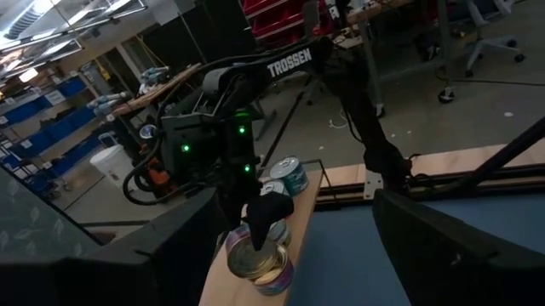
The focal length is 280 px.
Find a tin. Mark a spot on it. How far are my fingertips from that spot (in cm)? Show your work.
Where the fingertips would meet: pixel (299, 203), depth ≈ 11.0 cm
Tin: pixel (286, 171), depth ≈ 65.7 cm
Forward = object depth − fingertip depth = 65.7 − 11.0 = 54.7 cm
Right of the fingertips ≈ 1.9 cm
Down from the fingertips ≈ 1.9 cm
Distance = √(forward² + right² + down²) = √(54.7² + 1.9² + 1.9²) = 54.8 cm
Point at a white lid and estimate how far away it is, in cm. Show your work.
Location: (108, 152)
Edges: (90, 162), (122, 145)
Span in pixels = √((122 − 90)² + (162 − 145)²) = 36 px
Actual span ≈ 41.9 cm
Depth = focal length × actual span / span in pixels = 280 × 41.9 / 36 = 325.9 cm
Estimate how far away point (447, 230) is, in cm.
7.1
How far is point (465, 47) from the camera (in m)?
3.02
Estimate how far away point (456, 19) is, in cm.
258.9
